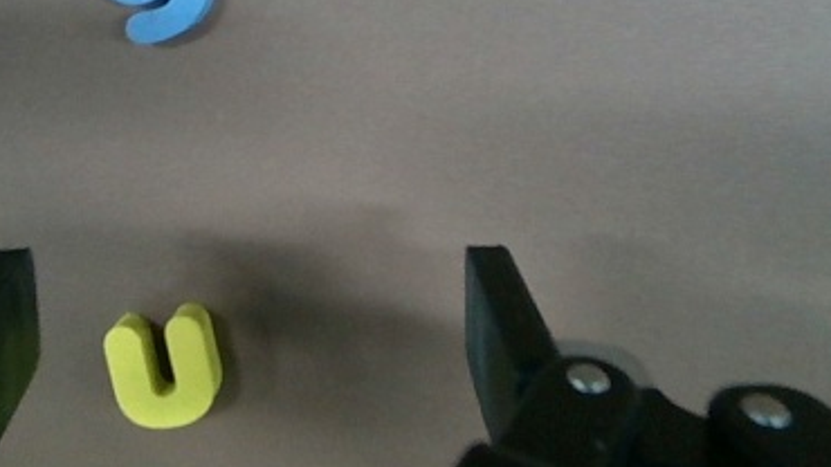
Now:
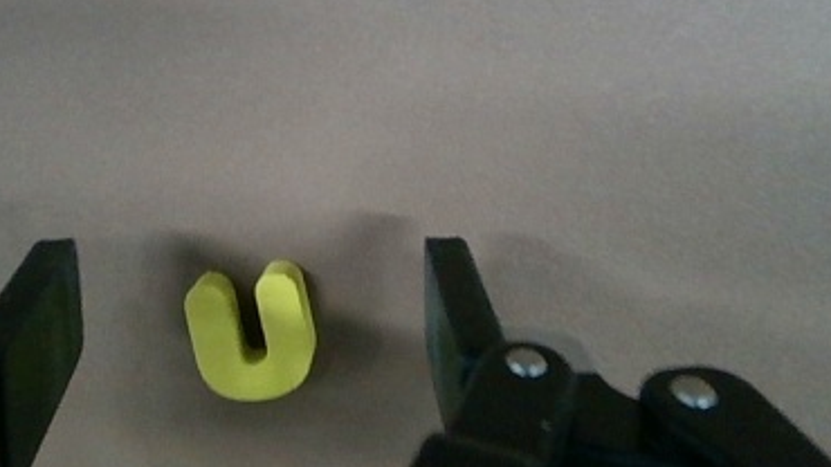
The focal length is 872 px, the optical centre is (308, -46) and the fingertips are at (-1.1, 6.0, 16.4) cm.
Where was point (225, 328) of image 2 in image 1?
[139, 364]
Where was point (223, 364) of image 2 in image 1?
[137, 396]
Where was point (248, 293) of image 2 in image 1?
[160, 333]
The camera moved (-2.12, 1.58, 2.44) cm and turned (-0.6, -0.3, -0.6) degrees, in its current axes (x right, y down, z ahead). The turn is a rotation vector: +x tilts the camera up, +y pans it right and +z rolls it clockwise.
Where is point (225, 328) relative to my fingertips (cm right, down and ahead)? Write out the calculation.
In image 1: (139, 364)
Lens distortion: small
With the camera's turn undone = (139, 364) rotated by (0.6, 0.3, 0.6) degrees = (140, 351)
Shift in x = 140 − 225 = -85 px
Pixels from centre = 140 − 308 = -168 px
Depth = (focal length × move right − pixels from centre × move ahead) ÷ shift = (872 × (-2.12) − (-168) × 2.44) ÷ (-85) = (-1848.64 − (-409.92)) ÷ (-85) = -1438.72 ÷ (-85) = 16.9 cm
Right of the camera = (x − centre x) × depth ÷ focal length = (225 − 308) × 16.9 ÷ 872 = -1.6 cm
Down from the camera = (y − centre y) × depth ÷ focal length = (328 − (-46)) × 16.9 ÷ 872 = 7.2 cm
From the fingertips = (right, down, depth) − fingertips = (-1.6, 7.2, 16.9) − (-1.1, 6.0, 16.4) = (-0.5, 1.2, 0.5) cm
Between the fingers? maybe
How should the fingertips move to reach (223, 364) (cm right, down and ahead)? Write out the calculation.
In image 1: (137, 396)
Lens distortion: small
With the camera's turn undone = (137, 396) rotated by (0.6, 0.3, 0.6) degrees = (138, 382)
Shift in x = 138 − 223 = -85 px
Pixels from centre = 138 − 308 = -170 px
Depth = (focal length × move right − pixels from centre × move ahead) ÷ shift = (872 × (-2.12) − (-170) × 2.44) ÷ (-85) = (-1848.64 − (-414.8)) ÷ (-85) = -1433.84 ÷ (-85) = 16.9 cm
Right of the camera = (x − centre x) × depth ÷ focal length = (223 − 308) × 16.9 ÷ 872 = -1.6 cm
Down from the camera = (y − centre y) × depth ÷ focal length = (364 − (-46)) × 16.9 ÷ 872 = 7.9 cm
From the fingertips = (right, down, depth) − fingertips = (-1.6, 7.9, 16.9) − (-1.1, 6.0, 16.4) = (-0.5, 1.9, 0.5) cm
Between the fingers? no
